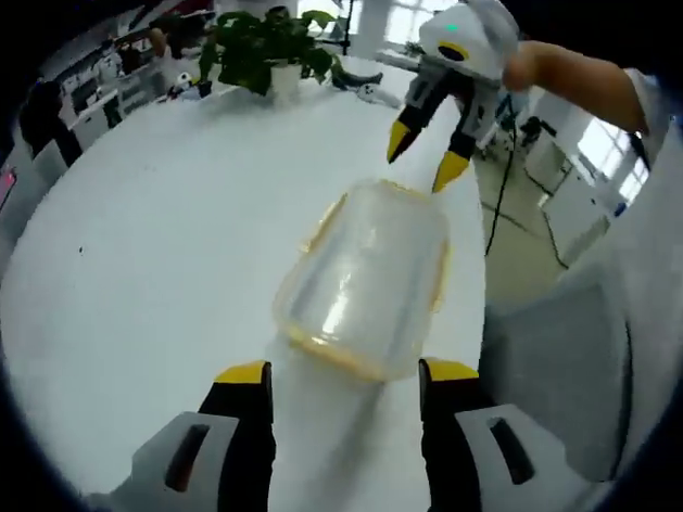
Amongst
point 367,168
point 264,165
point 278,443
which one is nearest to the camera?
point 278,443

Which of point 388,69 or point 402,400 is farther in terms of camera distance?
point 388,69

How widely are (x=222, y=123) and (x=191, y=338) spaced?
0.47m

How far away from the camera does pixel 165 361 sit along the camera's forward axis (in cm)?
16.3

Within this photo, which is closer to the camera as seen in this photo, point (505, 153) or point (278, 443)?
point (278, 443)

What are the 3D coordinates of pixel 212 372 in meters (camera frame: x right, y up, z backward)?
(-0.122, -0.109, -0.171)

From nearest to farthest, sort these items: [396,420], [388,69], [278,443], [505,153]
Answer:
[278,443]
[396,420]
[388,69]
[505,153]

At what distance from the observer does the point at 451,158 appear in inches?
7.42

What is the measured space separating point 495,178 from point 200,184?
2755 mm

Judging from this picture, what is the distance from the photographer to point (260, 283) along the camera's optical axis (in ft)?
0.75

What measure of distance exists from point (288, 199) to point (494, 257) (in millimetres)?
1648

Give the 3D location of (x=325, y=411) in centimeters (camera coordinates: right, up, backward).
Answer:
(-1.5, -13.9, -17.1)

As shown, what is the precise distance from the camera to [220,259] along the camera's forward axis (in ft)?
0.78

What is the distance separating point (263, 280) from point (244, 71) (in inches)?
19.91

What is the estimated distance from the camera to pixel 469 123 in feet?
0.54

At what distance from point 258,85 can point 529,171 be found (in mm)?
3633

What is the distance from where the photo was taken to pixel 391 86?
0.77m

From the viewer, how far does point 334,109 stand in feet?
1.66

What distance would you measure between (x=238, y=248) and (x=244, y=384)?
198mm

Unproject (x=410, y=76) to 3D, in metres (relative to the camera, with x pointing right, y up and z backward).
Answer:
(0.427, 1.121, -1.063)

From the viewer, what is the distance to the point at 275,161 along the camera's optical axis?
346mm

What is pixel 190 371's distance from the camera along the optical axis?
0.17 metres

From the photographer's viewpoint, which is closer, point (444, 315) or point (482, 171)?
point (444, 315)
